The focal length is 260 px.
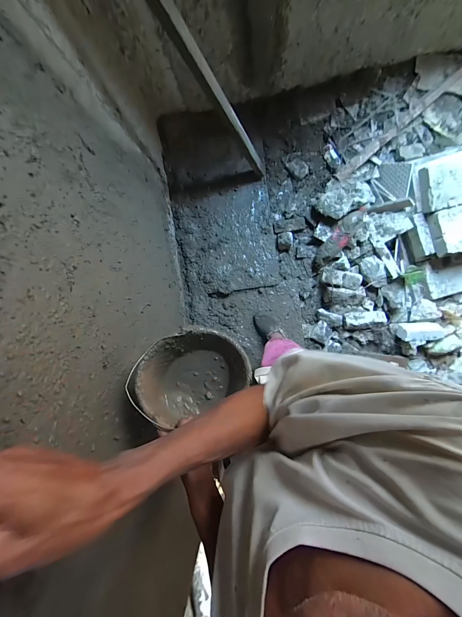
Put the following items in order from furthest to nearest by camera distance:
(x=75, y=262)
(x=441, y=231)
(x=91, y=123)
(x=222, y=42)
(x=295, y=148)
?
(x=295, y=148) → (x=441, y=231) → (x=222, y=42) → (x=91, y=123) → (x=75, y=262)

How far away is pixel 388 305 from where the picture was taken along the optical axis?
143.2 centimetres

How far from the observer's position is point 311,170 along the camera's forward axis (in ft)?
4.662

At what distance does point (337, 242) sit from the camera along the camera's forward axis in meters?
1.327

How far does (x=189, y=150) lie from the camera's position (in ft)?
4.583

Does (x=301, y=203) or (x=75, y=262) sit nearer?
(x=75, y=262)

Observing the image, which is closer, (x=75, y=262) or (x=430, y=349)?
(x=75, y=262)

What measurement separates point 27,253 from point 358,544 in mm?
550

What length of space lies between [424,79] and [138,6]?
1.375 m

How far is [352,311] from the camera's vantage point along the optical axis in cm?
145.9

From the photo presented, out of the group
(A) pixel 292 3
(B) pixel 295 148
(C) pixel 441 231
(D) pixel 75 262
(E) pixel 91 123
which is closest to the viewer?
(D) pixel 75 262

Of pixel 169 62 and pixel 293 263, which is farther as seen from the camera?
pixel 293 263

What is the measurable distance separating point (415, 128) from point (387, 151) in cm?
17.1

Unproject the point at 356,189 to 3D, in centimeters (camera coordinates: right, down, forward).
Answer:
(63.1, -59.9, 131.7)

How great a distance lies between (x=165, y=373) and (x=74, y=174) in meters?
0.526

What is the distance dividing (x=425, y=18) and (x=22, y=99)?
1.588 meters

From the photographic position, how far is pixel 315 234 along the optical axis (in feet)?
4.554

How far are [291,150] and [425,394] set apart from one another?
60.55 inches

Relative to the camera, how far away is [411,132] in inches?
53.67

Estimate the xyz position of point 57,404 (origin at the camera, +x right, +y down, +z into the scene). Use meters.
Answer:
(-0.299, 0.164, 0.449)

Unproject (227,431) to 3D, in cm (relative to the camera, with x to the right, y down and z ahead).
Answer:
(-0.4, 13.7, 29.2)

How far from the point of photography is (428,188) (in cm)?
119.0

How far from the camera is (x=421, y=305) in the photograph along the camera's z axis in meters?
1.387
